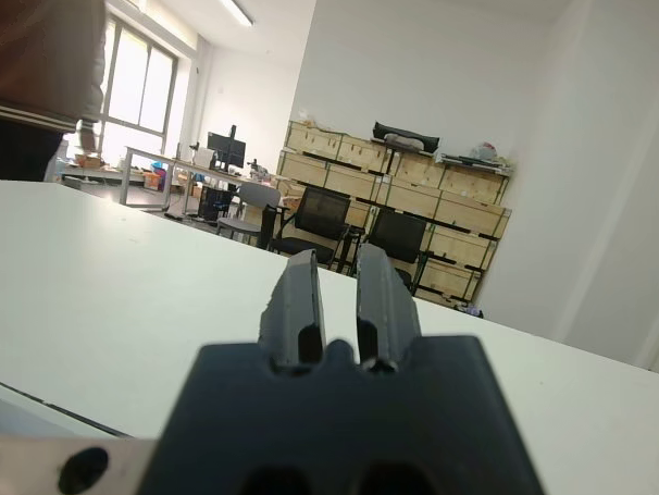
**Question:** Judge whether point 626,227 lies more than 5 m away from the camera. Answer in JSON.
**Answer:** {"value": false}

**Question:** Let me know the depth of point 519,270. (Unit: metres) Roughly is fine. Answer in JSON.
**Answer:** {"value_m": 2.5}

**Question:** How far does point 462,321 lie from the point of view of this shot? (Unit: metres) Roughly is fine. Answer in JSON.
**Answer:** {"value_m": 0.6}

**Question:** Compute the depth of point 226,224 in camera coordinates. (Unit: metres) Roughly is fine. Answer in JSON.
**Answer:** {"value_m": 2.6}

